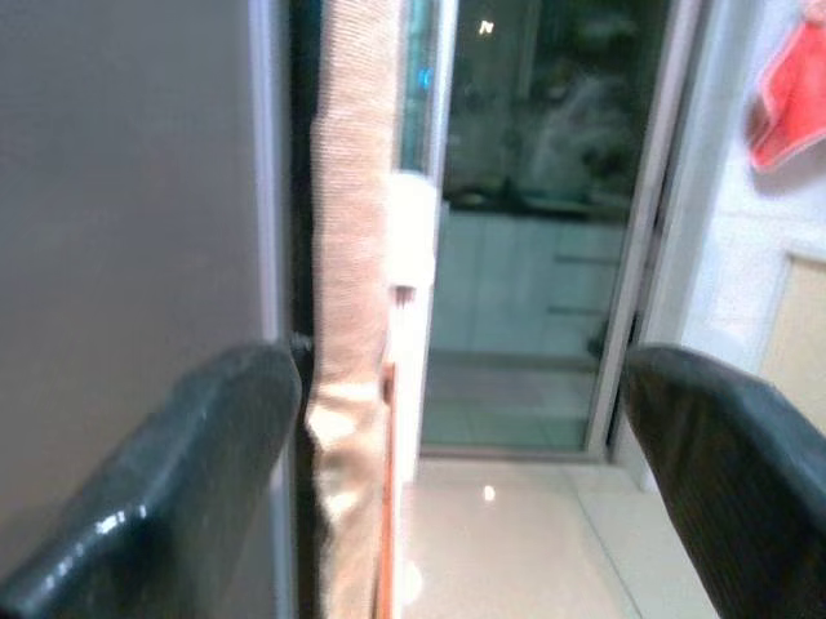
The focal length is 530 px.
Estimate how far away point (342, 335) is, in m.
0.214
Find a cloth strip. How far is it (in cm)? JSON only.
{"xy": [354, 258], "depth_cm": 20.4}
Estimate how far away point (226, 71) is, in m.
0.175
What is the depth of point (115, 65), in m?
0.173
